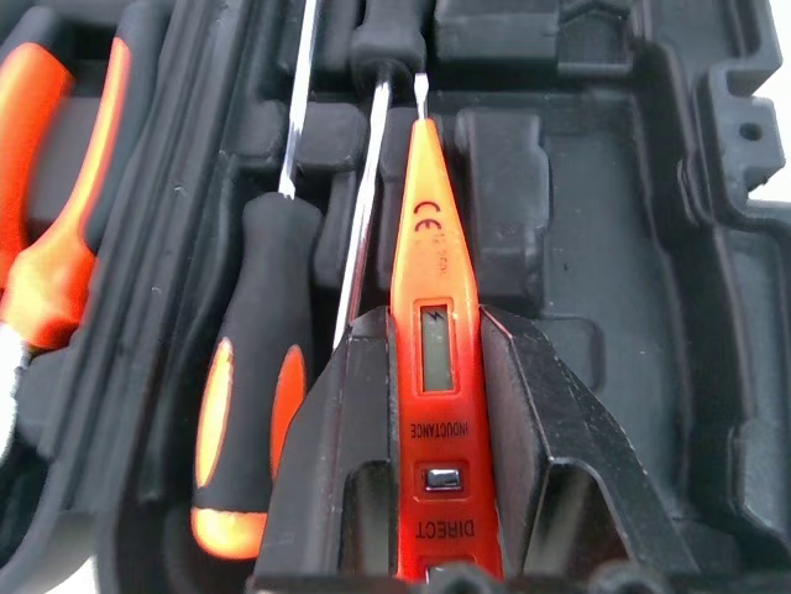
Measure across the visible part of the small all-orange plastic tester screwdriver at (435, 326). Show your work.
Physical span ≈ 1.5 cm
Edges: (395, 328), (479, 325)
Span in the image = √((479 - 395)² + (328 - 325)²) = 84 px
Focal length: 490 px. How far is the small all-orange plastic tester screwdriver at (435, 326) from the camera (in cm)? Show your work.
Distance from the camera = focal length × physical span / span in the image = 490 × 1.5 / 84 = 8.8 cm
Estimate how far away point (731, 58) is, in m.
0.119
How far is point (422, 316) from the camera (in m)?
0.090
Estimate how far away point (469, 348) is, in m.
0.087
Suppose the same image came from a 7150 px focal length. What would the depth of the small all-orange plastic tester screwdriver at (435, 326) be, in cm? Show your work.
Distance from the camera = focal length × physical span / span in the image = 7150 × 1.5 / 84 = 127.7 cm
